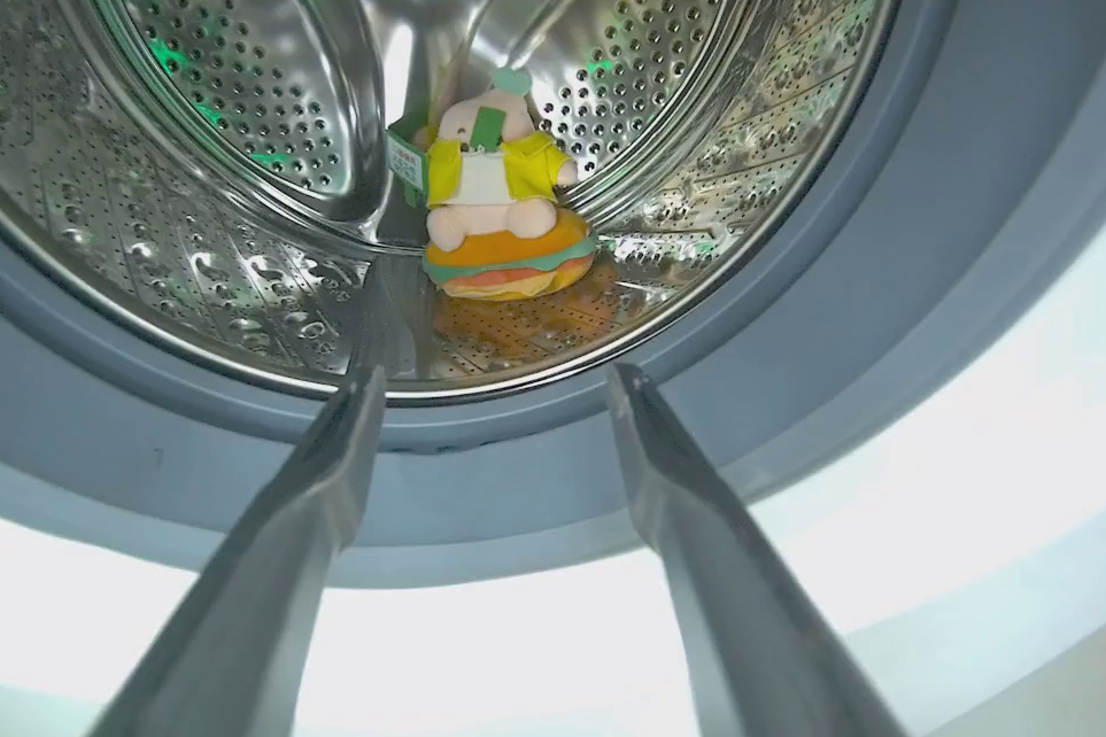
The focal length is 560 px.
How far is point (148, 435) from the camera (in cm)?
20.8
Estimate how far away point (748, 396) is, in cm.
17.7
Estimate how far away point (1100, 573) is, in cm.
21.8
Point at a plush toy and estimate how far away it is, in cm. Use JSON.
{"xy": [509, 251], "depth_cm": 45.0}
